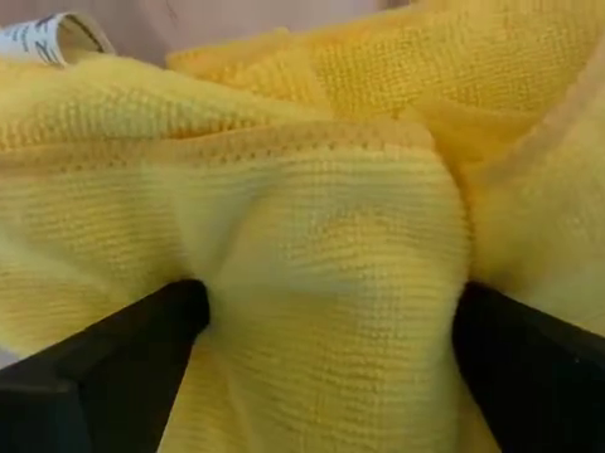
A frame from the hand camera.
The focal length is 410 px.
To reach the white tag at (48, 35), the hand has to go left.
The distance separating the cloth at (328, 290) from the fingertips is 2.6 cm.
